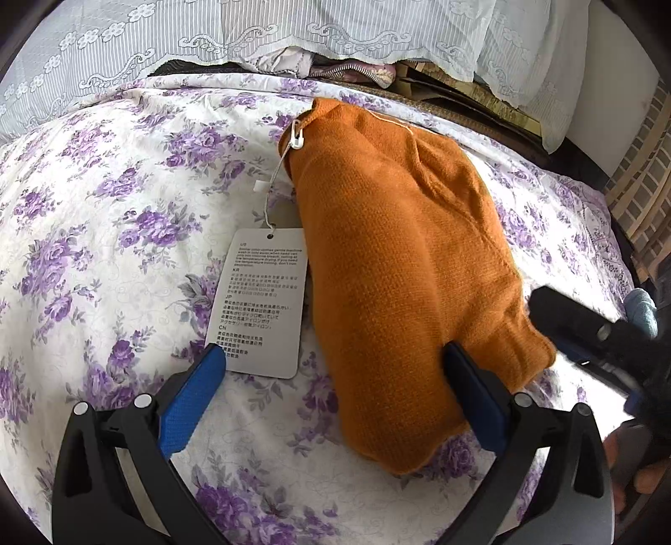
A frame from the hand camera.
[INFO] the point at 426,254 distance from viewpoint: 4.6 inches
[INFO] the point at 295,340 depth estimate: 4.7 inches
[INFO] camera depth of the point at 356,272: 4.0 inches
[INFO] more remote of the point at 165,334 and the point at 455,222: the point at 455,222
